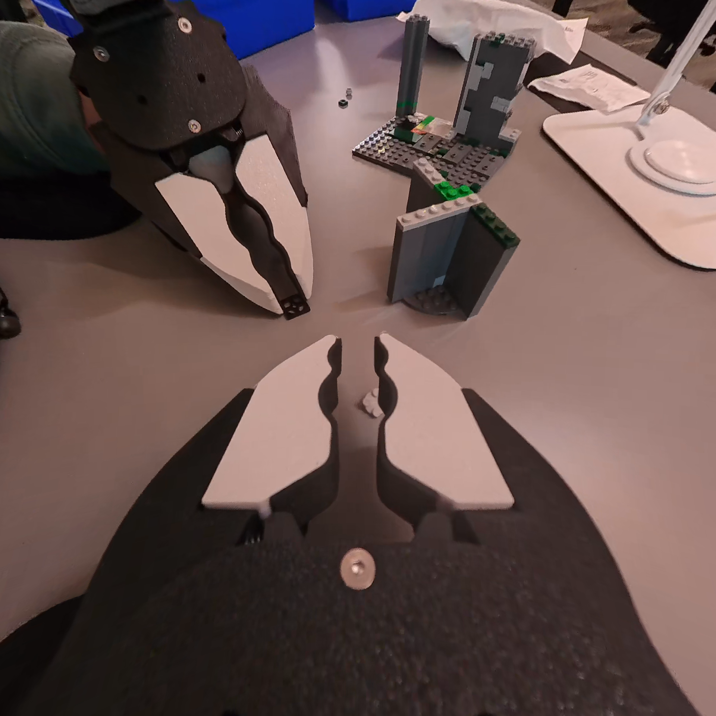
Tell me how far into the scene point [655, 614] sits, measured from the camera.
130 mm.
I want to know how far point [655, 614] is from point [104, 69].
346 mm.
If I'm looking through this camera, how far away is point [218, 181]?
186 mm.
